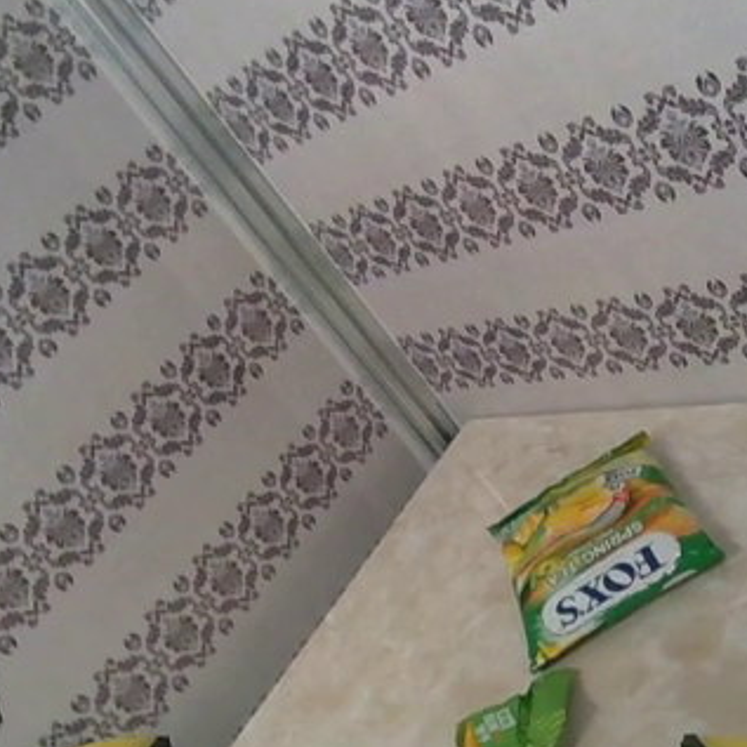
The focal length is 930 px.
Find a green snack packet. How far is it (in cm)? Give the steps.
Pixel: (604, 540)
Edges: (517, 594), (679, 497)
Apparent size = sqrt((679 - 517)**2 + (594 - 497)**2) = 189 px
True size ~ 12.5 cm
Depth = focal length * true size / apparent size = 930 * 12.5 / 189 = 61.5 cm
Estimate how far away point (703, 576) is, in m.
0.566
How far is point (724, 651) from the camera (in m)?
0.516
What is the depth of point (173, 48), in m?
0.742
